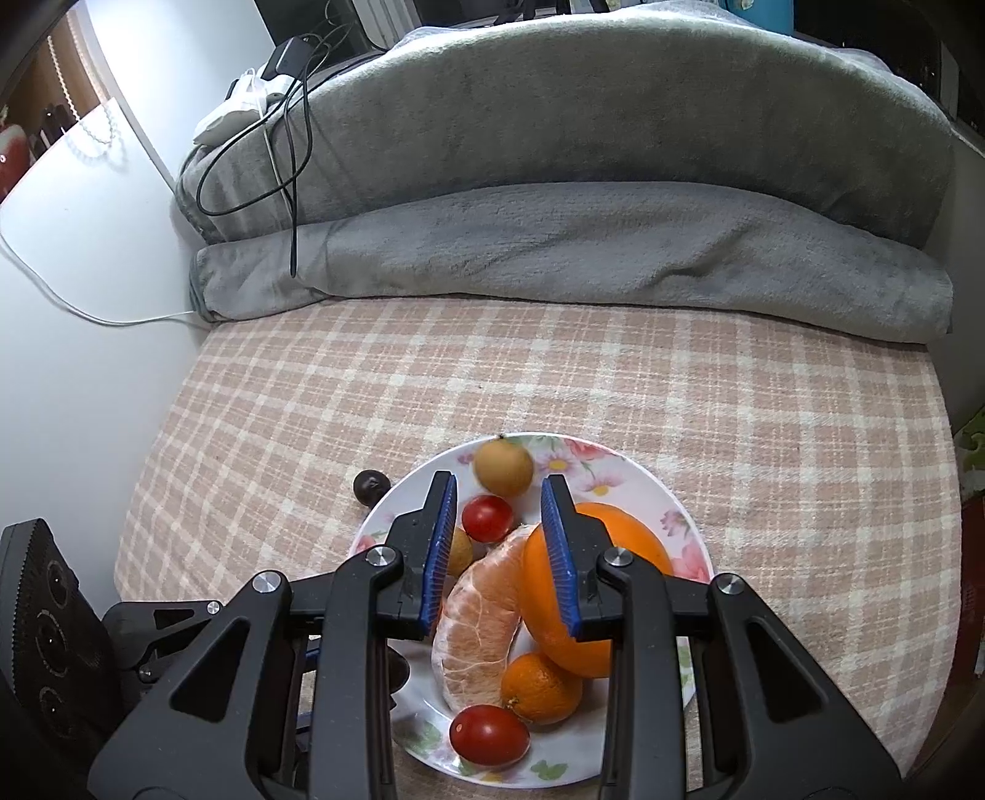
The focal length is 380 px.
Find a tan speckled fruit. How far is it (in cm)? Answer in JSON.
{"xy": [504, 465], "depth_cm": 17.5}
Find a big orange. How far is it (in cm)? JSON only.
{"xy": [586, 660], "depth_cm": 10.7}
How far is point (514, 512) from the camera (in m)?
0.182
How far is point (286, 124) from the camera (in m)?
0.234
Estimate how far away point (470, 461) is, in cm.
19.6
